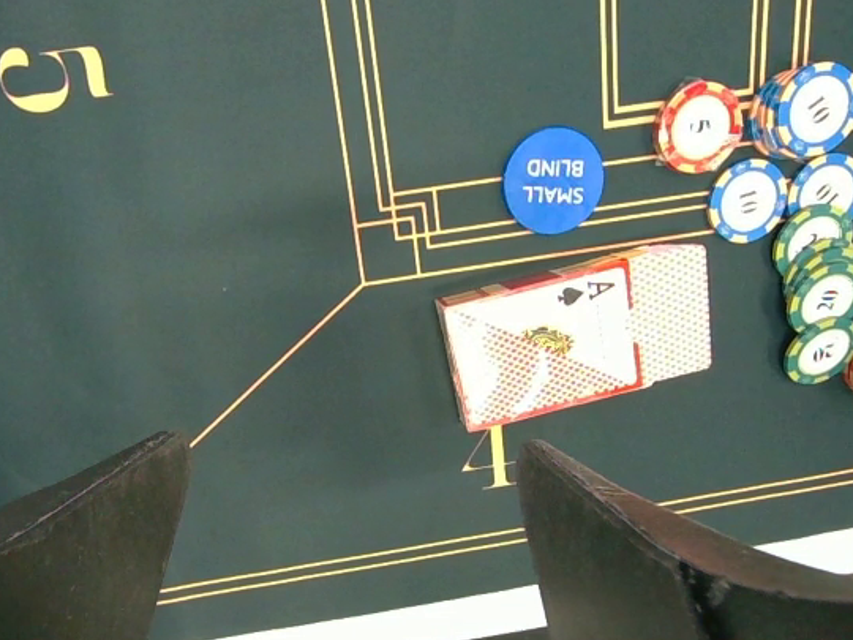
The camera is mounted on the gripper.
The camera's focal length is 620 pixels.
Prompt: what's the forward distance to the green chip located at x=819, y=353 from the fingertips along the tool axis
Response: 0.139m in the pointing direction.

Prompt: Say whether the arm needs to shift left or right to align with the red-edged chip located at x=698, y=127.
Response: right

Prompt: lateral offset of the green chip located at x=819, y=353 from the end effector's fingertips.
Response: I'd say 0.240m to the right.

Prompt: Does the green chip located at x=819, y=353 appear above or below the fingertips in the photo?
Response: In the photo, the green chip located at x=819, y=353 is above the fingertips.

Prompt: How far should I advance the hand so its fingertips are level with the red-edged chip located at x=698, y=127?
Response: About 0.194m along the axis.

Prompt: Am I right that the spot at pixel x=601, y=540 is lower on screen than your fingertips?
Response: Yes.

